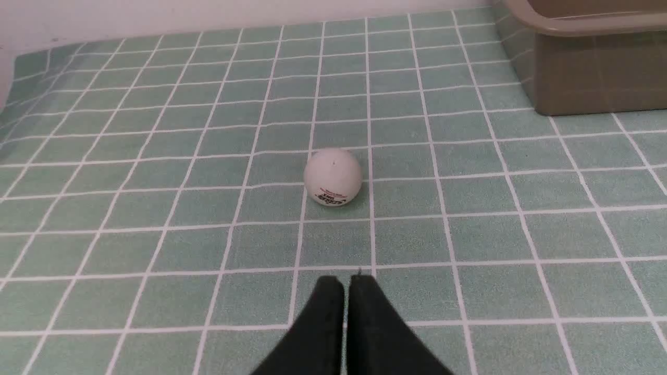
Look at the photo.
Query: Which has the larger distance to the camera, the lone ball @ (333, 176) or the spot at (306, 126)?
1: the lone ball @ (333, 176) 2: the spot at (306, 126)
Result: 2
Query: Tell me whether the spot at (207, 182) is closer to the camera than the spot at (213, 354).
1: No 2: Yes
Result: 1
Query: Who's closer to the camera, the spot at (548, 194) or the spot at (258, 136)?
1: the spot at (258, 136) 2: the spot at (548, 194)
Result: 2
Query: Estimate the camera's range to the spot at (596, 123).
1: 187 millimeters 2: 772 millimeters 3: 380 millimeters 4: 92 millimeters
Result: 3
